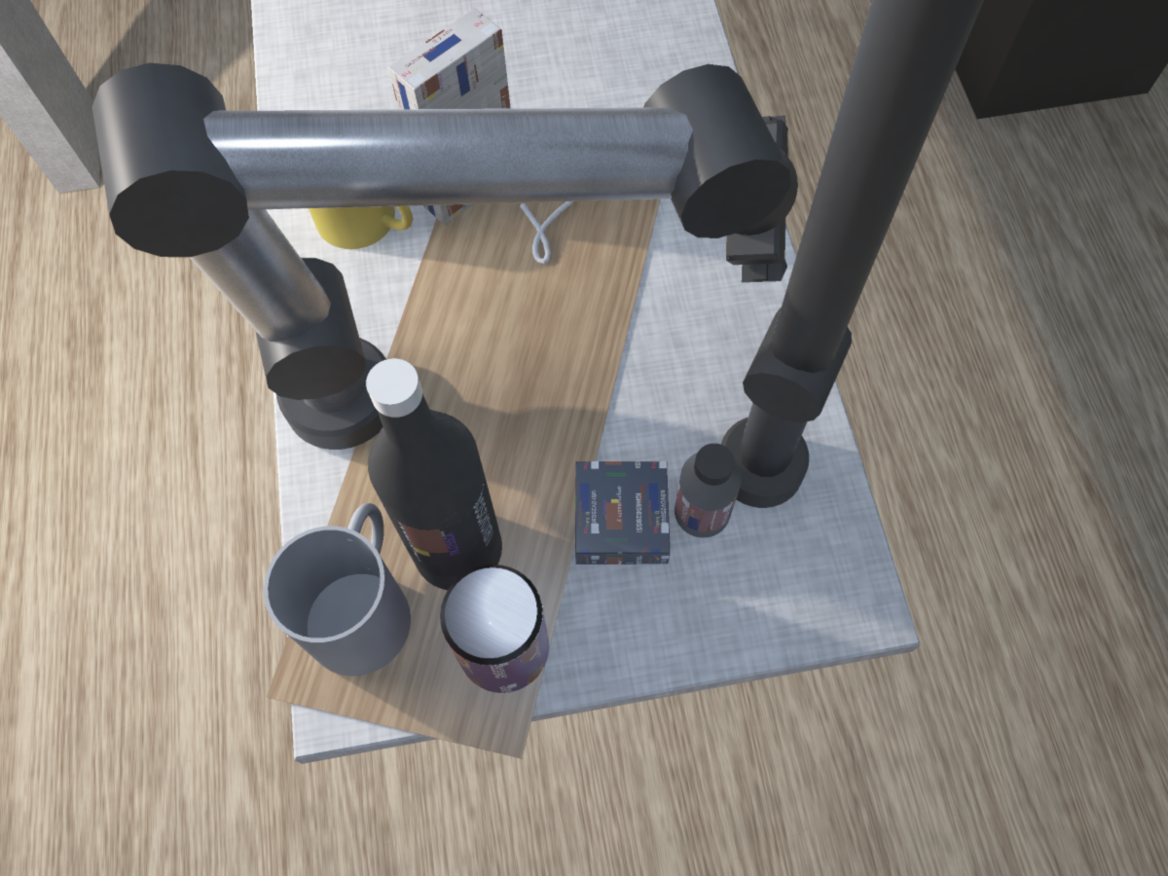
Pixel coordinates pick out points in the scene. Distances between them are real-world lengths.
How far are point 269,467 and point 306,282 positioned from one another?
112.7cm

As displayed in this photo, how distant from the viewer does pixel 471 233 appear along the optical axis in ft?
3.303

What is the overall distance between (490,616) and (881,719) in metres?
1.072

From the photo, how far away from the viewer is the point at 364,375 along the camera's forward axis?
894 millimetres

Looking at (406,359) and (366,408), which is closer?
(366,408)

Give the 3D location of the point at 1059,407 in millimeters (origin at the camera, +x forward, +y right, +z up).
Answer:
(1831, 848, 55)

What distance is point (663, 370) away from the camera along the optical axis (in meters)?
0.943

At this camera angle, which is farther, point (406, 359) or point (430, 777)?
point (430, 777)

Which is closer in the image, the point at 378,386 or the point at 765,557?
the point at 378,386

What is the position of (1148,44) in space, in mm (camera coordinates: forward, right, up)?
(1988, 1092, 763)

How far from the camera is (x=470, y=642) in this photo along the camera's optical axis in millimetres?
726

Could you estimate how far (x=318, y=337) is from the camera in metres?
0.773

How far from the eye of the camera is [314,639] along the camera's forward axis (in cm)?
72.4

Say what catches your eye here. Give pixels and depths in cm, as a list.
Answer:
- can (495,628): 73.0 cm

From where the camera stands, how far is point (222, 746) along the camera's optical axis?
1607 mm

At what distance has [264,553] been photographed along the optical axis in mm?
1739

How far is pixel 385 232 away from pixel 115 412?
1.081 metres

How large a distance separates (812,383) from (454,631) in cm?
30.4
